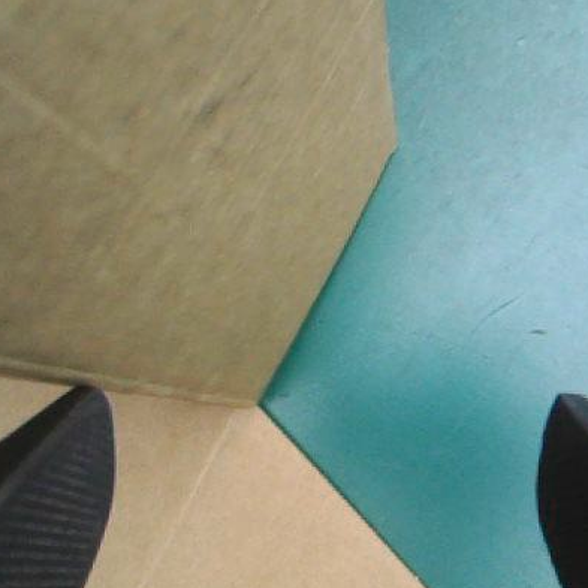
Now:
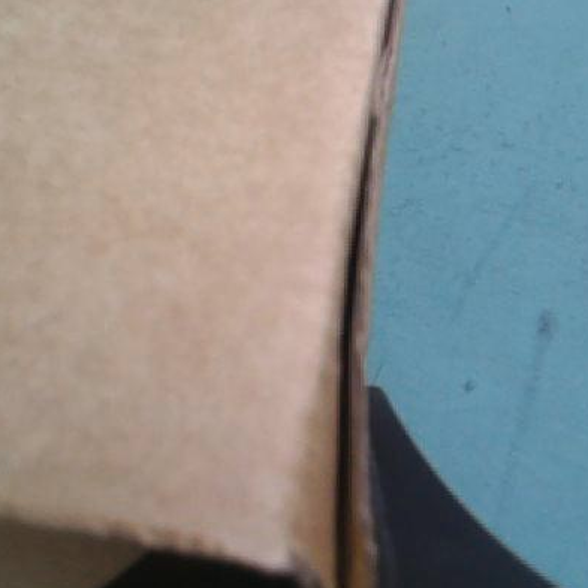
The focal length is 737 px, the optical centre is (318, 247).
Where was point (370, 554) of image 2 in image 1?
on the gripper
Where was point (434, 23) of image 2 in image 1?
out of view
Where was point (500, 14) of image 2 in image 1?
out of view
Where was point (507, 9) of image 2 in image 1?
out of view
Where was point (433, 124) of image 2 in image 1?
out of view
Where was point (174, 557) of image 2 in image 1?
on the gripper
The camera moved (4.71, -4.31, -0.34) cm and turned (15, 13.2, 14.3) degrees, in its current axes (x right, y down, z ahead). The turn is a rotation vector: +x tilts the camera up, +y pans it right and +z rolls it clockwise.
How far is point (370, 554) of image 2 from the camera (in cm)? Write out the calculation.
In image 1: it moves with the camera, so can't triangulate
Depth by eye ≈ 7.5 cm
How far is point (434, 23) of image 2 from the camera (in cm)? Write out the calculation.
In image 1: out of view, so can't triangulate
Depth by eye ≈ 32.7 cm
